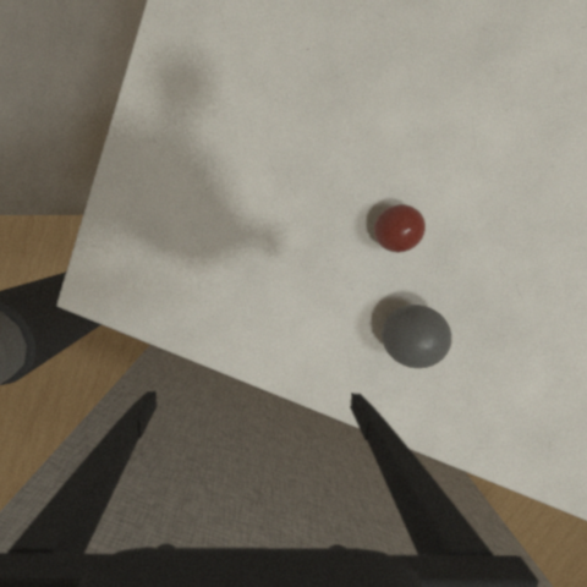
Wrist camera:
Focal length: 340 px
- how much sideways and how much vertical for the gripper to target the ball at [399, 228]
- 11.5cm right, then 6.4cm up
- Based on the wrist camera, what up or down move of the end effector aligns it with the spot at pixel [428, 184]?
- 10.0cm up
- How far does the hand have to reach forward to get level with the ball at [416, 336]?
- 12.7cm
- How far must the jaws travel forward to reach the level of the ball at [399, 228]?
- 14.3cm
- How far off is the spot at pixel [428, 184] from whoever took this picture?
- 29.8cm
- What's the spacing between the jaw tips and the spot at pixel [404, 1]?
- 32.4cm
